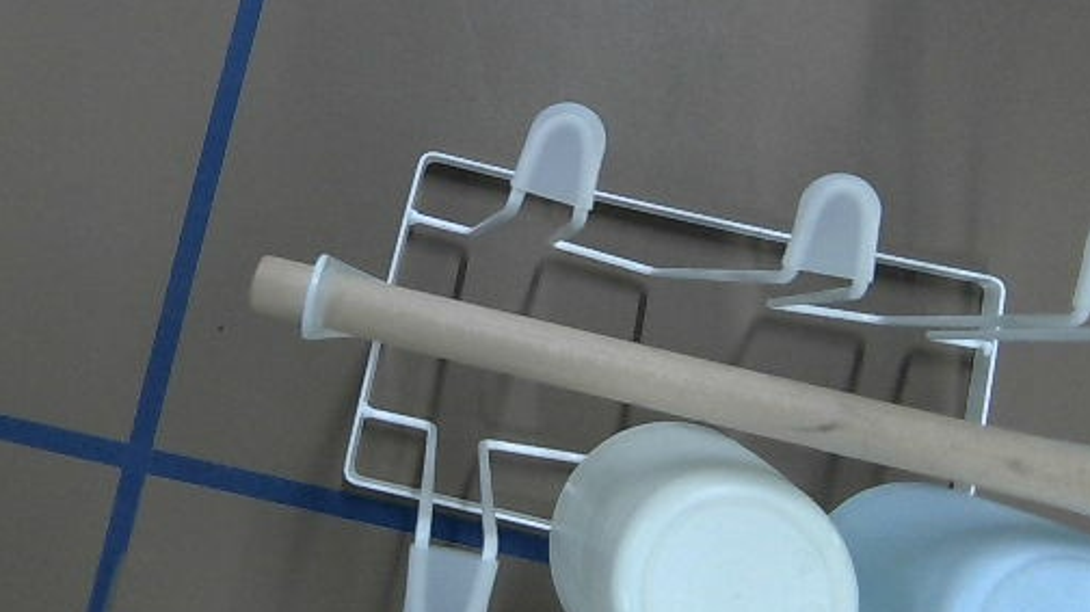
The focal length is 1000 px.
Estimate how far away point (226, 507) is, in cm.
39.2
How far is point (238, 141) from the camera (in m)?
0.411
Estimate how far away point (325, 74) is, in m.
0.413
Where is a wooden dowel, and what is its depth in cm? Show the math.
Pixel: (1073, 476)
Endpoints: (726, 426), (741, 367)
Size in the image = sqrt((741 - 726)^2 + (426 - 367)^2) = 61 px
Physical size ≈ 1.3 cm
Distance = focal length * physical size / size in the image = 1000 * 1.3 / 61 = 21.3 cm
